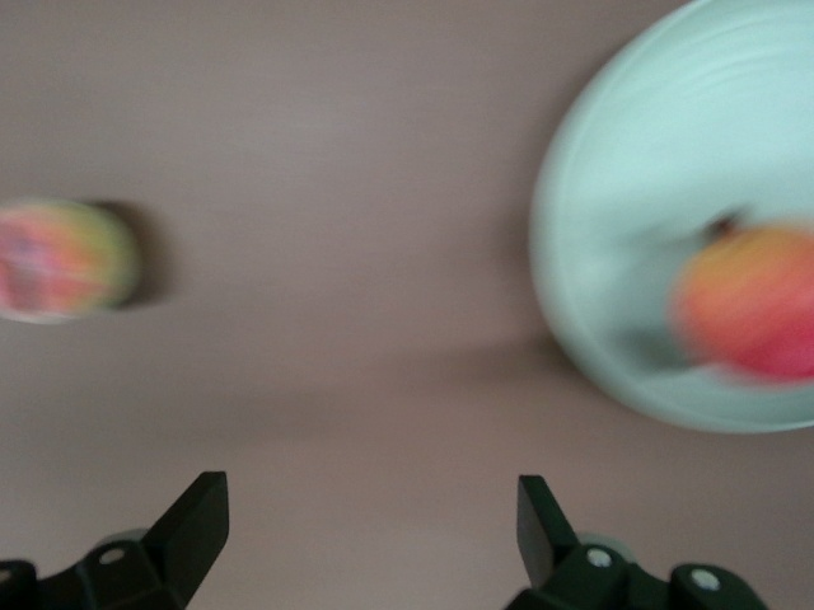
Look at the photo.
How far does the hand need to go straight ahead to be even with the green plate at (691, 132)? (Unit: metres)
Roughly 0.106 m.

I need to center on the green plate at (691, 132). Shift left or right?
Right.

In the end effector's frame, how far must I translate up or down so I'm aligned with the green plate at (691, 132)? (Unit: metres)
Up 0.139 m.

